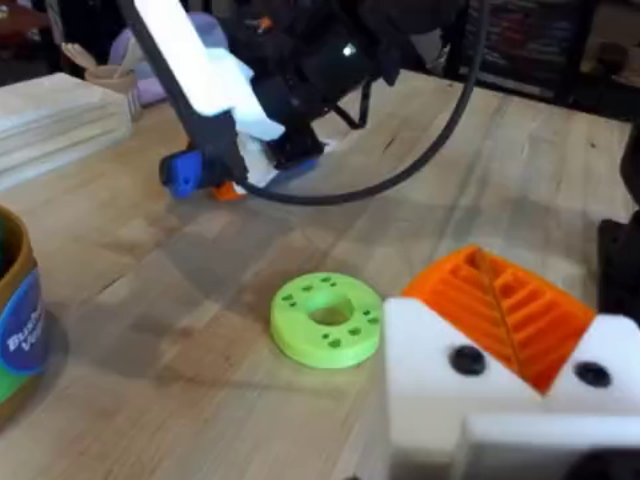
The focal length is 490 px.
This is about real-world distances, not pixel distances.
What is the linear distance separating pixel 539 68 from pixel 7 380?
5.569 ft

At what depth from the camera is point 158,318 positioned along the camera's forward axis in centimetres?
39.0

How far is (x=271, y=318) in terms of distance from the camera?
375mm

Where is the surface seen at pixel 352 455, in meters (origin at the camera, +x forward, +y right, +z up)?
(0.303, 0.021, -0.135)

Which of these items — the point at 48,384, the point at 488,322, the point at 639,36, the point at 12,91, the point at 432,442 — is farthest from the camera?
the point at 639,36

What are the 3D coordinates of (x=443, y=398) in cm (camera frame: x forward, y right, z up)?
(10.3, 2.7, -3.4)

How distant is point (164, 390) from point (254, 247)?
0.553 feet

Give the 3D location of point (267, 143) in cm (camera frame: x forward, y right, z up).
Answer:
(42.1, -4.4, 8.3)

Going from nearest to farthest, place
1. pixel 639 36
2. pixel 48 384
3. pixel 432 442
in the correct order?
pixel 432 442 → pixel 48 384 → pixel 639 36

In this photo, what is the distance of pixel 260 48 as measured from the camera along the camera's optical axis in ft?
1.33

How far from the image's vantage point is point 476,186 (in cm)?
59.7

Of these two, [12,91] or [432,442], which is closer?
[432,442]

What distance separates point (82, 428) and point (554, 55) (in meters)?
1.69

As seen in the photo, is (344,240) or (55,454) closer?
(55,454)

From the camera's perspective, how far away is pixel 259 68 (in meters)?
0.40

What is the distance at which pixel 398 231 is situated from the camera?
505 millimetres

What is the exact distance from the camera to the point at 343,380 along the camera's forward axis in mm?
348

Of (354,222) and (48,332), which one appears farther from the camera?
(354,222)

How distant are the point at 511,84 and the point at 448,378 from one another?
1.75m

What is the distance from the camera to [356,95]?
0.81 metres

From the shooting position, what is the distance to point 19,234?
31.0 centimetres

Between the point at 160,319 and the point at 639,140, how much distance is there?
16.26 inches

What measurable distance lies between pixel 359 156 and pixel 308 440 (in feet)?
1.35
